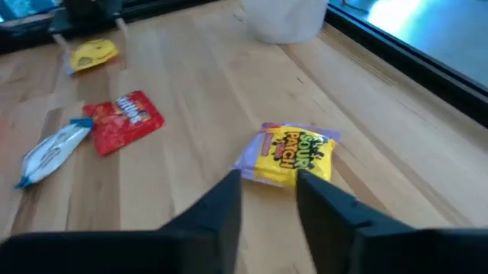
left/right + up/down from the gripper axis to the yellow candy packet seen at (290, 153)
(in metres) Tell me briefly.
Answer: Go 0.022 m to the right and 0.026 m down.
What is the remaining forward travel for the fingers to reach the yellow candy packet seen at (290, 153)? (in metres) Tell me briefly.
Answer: Approx. 0.086 m.
